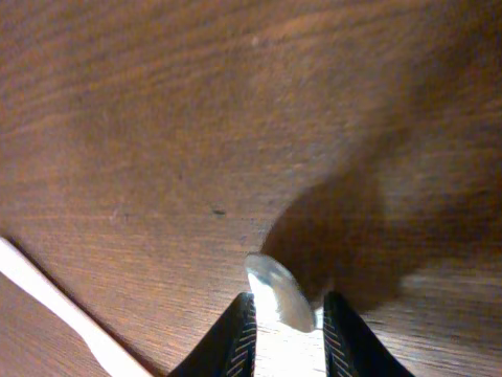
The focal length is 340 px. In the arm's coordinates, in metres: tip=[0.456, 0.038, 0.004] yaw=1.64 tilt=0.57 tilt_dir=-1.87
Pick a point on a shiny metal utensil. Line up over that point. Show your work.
Shiny metal utensil: pixel (276, 288)
Where the gripper would land: (298, 300)
Gap right in the picture ≈ -0.007 m
Gap up in the picture ≈ 0.002 m
Picture right, in the arm's axes = (cos(yaw), sin(yaw)) = (cos(1.64), sin(1.64)) = (-0.069, 0.998)
Picture up, in the arm's axes = (-sin(yaw), cos(yaw)) = (-0.998, -0.069)
Move = gap right * picture right + gap up * picture up = -0.007 * (-0.069, 0.998) + 0.002 * (-0.998, -0.069) = (-0.002, -0.007) m
Target = tip + move = (0.456, 0.038) + (-0.002, -0.007) = (0.454, 0.031) m
Length of the move = sqrt((-0.002)^2 + (-0.007)^2) = 0.007 m
Already lined up (within 0.02 m)? 0.007 < 0.02, so yes
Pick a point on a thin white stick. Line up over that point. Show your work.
Thin white stick: pixel (46, 293)
Where the gripper would land: (298, 300)
Gap right in the picture ≈ -0.165 m
Gap up in the picture ≈ -0.052 m (as if seen from straight overhead; perspective puts the point's pixel above the landing spot)
Picture right, in the arm's axes = (cos(yaw), sin(yaw)) = (cos(1.64), sin(1.64)) = (-0.069, 0.998)
Picture up, in the arm's axes = (-sin(yaw), cos(yaw)) = (-0.998, -0.069)
Move = gap right * picture right + gap up * picture up = -0.165 * (-0.069, 0.998) + (-0.052) * (-0.998, -0.069) = (0.063, -0.161) m
Target = tip + move = (0.456, 0.038) + (0.063, -0.161) = (0.519, -0.123) m
Length of the move = sqrt(0.063^2 + (-0.161)^2) = 0.173 m
Already lined up (within 0.02 m)? 0.173 >= 0.02, so no
